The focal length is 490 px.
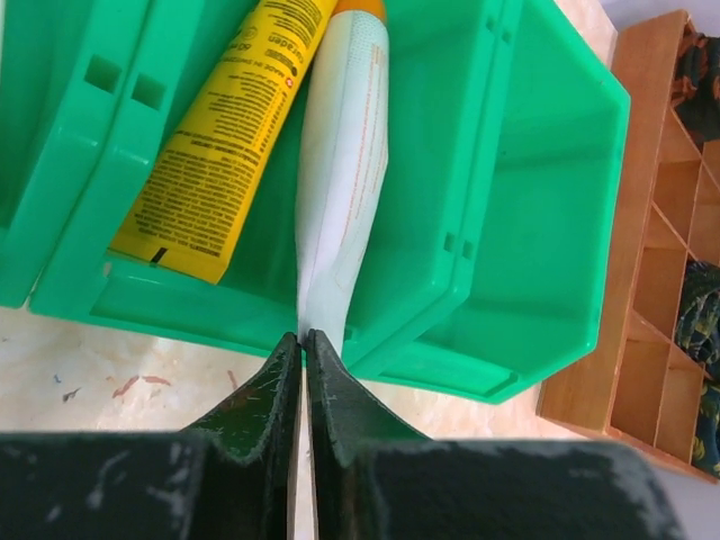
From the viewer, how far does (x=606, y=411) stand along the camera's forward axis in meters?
0.337

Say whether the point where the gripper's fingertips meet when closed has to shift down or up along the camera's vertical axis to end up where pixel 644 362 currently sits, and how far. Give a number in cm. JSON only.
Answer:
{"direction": "down", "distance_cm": 5.4}

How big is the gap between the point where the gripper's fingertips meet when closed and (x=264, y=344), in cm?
3.9

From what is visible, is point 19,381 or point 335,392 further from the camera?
point 19,381

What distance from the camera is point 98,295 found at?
0.446 feet

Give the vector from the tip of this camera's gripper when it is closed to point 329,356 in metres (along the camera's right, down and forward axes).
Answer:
(0.009, 0.000, -0.029)

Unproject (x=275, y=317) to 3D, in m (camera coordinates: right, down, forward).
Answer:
(-0.031, 0.017, 0.173)

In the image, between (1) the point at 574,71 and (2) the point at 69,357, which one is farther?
(1) the point at 574,71

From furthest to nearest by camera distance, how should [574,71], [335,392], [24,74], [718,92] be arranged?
[718,92]
[574,71]
[24,74]
[335,392]

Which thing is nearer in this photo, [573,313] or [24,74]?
[24,74]

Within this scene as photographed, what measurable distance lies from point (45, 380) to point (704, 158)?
1.797 feet

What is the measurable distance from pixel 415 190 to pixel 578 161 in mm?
137

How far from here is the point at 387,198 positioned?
0.646ft

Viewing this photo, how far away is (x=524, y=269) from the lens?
0.923 ft

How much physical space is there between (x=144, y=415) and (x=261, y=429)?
5.17 inches

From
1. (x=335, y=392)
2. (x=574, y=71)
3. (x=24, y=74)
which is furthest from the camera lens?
(x=574, y=71)

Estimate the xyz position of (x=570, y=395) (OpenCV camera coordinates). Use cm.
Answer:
(14.9, 8.9, 35.7)

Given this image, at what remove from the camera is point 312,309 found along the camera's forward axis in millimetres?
143

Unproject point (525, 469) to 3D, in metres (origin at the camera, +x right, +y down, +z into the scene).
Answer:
(0.011, 0.013, 0.033)

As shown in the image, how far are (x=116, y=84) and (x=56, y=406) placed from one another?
11.6 centimetres

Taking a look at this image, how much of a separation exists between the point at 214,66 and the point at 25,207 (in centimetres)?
10.4

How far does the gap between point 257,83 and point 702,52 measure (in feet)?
1.315

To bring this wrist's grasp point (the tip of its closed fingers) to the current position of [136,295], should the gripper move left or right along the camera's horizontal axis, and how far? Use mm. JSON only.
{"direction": "left", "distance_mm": 51}

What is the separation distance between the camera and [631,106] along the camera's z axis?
412 millimetres

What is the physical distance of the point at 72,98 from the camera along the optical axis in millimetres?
106

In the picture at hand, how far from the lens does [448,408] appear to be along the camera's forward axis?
11.94 inches

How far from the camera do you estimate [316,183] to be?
16.4 centimetres
